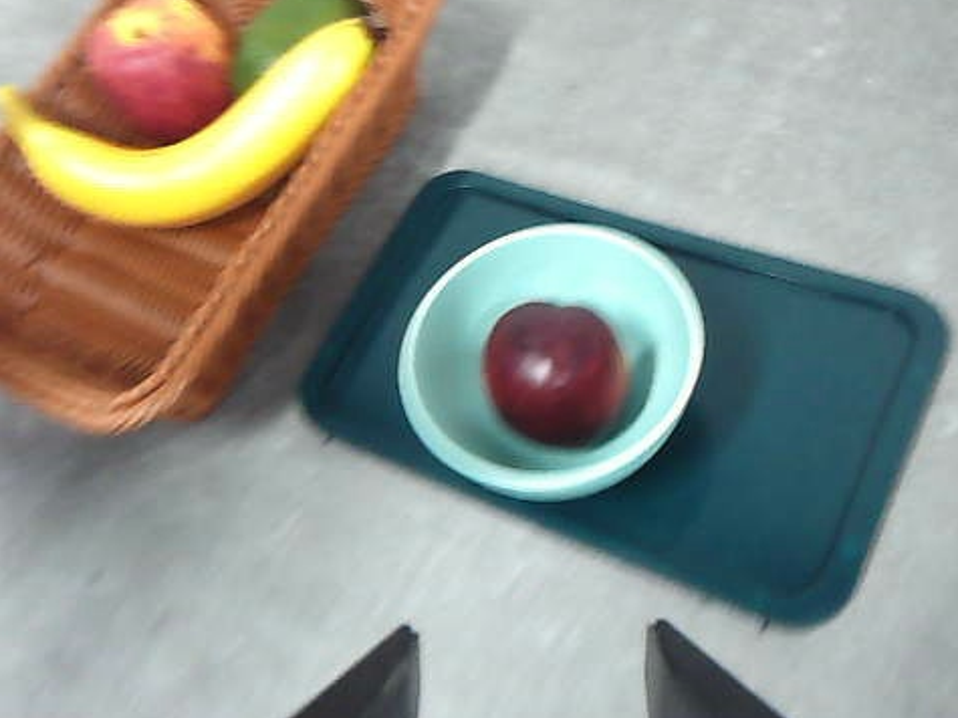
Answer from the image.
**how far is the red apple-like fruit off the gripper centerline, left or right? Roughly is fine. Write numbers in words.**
Left: one hundred eighty-five millimetres

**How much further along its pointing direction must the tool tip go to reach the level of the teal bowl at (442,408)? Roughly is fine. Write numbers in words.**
Two hundred forty-nine millimetres

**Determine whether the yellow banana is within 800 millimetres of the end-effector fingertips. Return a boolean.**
True

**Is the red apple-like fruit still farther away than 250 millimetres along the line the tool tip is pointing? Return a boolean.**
True

